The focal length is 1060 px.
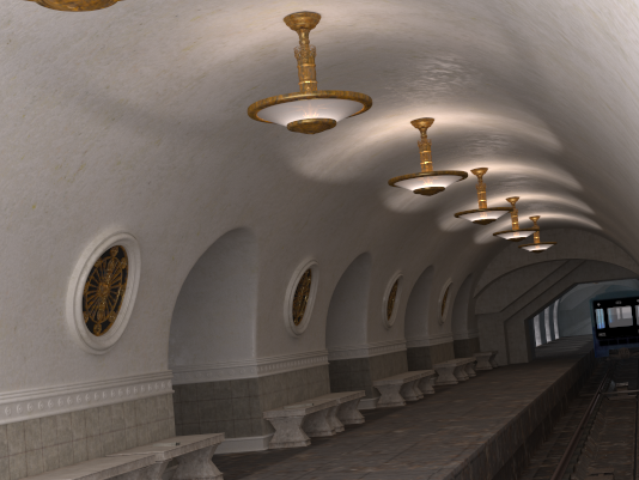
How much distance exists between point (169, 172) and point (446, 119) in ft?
13.8

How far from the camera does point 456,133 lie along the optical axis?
564 inches

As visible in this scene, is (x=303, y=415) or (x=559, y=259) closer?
(x=303, y=415)

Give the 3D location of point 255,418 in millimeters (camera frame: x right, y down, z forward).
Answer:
(-855, 2401, 14362)

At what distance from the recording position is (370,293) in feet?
66.0

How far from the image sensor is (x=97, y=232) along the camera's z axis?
390 inches

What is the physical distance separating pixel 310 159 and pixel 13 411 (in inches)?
213

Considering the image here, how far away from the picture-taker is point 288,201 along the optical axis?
545 inches

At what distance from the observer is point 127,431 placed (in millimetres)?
10751

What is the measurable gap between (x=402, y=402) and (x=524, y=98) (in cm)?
1044

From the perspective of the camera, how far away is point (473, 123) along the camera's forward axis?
13534 mm

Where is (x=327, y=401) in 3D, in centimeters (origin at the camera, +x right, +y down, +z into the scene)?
(12, 232, 1525)

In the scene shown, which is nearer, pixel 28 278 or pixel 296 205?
pixel 28 278

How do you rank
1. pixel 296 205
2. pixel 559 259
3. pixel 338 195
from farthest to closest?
1. pixel 559 259
2. pixel 338 195
3. pixel 296 205

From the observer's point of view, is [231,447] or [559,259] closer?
[231,447]

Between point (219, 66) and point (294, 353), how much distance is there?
743 cm

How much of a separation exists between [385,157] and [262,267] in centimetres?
238

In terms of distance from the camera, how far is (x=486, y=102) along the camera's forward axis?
11.8 m

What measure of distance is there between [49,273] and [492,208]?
9.50 meters

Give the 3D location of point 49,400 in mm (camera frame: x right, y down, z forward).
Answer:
(-2354, 1405, 9470)

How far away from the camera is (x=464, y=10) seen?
7614mm

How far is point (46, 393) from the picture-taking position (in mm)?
9426

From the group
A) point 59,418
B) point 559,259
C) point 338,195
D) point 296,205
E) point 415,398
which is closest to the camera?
point 59,418
